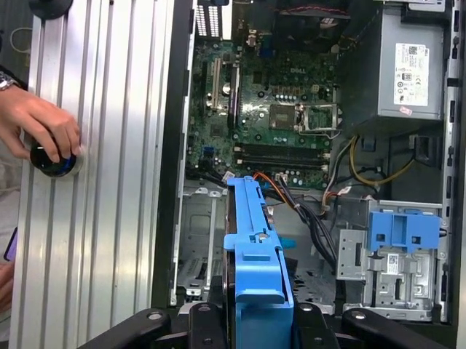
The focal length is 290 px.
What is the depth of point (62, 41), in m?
0.52
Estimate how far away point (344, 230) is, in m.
0.34
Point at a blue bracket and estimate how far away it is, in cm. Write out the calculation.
Location: (411, 230)
Edges: (368, 229), (439, 232)
Span in pixels = sqrt((439 - 368)**2 + (232 - 229)**2) = 71 px
True span ~ 8.5 cm
Depth = focal length * true span / span in pixels = 290 * 8.5 / 71 = 34.7 cm
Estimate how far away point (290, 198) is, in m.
0.43
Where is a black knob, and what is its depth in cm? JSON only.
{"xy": [55, 170], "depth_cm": 47.1}
